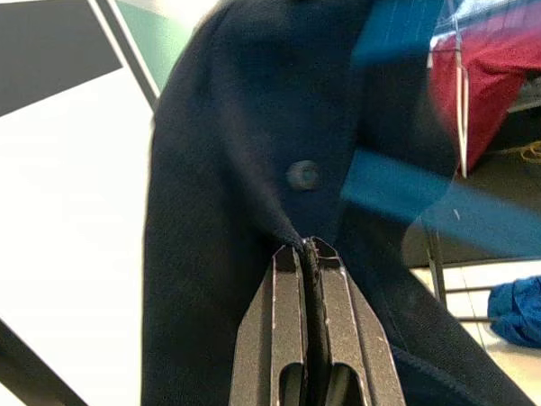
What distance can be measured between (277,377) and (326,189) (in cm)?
6.4

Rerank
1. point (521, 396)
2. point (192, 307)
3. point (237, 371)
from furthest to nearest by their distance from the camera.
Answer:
point (521, 396) → point (192, 307) → point (237, 371)

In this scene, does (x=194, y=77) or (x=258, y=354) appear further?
(x=194, y=77)

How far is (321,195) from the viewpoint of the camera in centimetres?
11.2

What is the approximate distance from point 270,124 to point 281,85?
0.013m

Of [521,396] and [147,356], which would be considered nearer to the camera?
[147,356]

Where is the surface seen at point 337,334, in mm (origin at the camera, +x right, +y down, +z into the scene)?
(12, 24, 67)

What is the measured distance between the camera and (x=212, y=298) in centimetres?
9.6

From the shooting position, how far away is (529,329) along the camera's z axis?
832mm

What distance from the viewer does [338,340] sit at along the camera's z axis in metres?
0.066

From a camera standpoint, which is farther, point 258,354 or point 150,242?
point 150,242

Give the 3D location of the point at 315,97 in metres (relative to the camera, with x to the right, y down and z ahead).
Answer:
(0.014, -0.032, 0.112)

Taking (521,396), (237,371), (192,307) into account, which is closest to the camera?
(237,371)

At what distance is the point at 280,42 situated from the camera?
109 millimetres

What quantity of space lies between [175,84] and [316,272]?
0.075m

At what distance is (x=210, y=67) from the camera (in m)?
0.113

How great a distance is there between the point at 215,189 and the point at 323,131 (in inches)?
1.49

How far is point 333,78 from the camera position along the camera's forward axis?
0.114m

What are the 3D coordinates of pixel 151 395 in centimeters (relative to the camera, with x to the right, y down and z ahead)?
(-3.0, 4.9, 9.2)

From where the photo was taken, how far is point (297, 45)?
0.364ft

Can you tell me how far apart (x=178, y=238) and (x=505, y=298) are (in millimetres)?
1008

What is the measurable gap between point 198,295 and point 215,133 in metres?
0.046

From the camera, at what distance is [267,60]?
11.0cm
